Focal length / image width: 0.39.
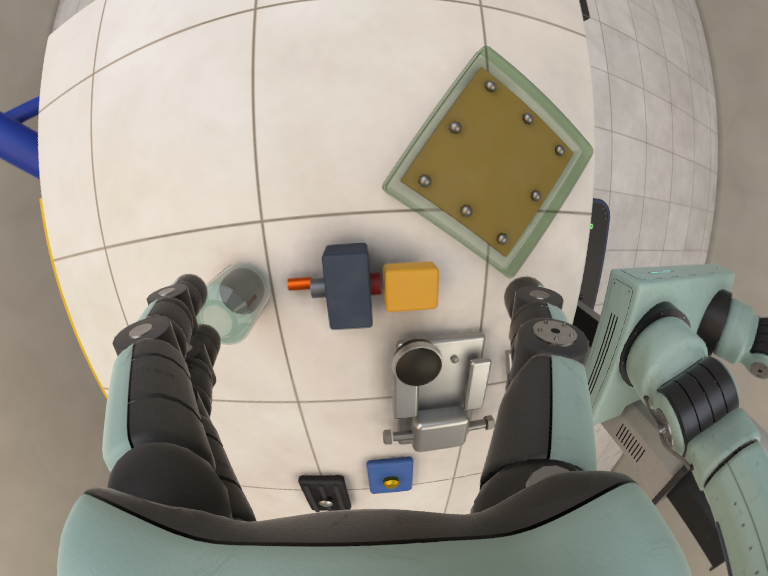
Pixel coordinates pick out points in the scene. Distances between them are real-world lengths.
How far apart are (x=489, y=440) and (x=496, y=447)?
56.0 cm

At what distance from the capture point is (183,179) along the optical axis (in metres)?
0.302

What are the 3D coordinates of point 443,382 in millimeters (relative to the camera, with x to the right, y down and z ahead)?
(88, 140, 427)

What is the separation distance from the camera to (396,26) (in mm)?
258

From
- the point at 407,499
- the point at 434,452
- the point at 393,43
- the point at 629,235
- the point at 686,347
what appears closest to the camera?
the point at 393,43

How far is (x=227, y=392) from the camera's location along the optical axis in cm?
42.4

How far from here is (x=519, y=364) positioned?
0.309 ft

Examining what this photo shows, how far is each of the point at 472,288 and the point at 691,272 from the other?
522mm

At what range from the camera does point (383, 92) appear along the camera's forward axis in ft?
0.954

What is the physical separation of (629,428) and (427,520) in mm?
728

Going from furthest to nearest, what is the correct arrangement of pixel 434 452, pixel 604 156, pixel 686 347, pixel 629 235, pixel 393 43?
pixel 629 235, pixel 604 156, pixel 434 452, pixel 686 347, pixel 393 43

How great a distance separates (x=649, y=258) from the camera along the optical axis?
4.159 feet

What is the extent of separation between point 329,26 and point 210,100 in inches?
6.52

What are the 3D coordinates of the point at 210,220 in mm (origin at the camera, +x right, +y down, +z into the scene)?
(-216, -84, 326)

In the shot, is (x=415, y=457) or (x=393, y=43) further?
(x=415, y=457)

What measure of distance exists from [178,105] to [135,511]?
1.372ft

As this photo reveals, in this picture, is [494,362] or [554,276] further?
[494,362]

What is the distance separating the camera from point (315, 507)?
0.530 metres

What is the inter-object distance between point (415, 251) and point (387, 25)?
0.934ft

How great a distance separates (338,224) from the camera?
0.345 m

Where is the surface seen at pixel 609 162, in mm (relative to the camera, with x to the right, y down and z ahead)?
(1064, -592, 1055)

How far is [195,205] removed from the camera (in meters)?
0.316

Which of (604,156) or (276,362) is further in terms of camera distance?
(604,156)
